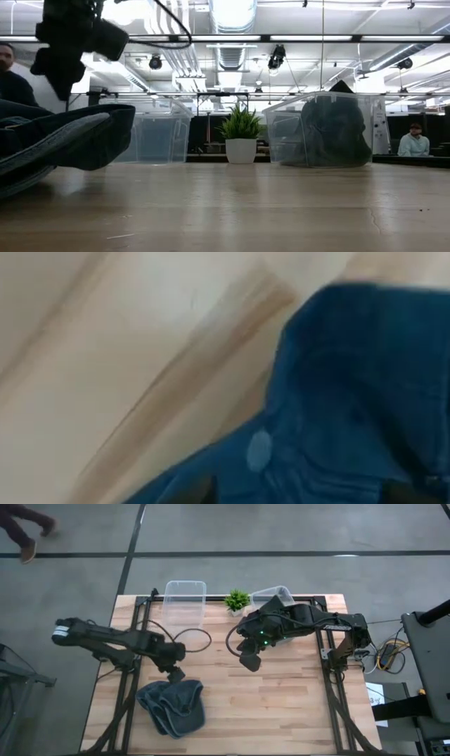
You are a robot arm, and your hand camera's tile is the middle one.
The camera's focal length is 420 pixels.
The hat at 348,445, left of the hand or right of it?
Right.
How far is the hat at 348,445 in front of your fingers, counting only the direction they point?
9.3 centimeters.
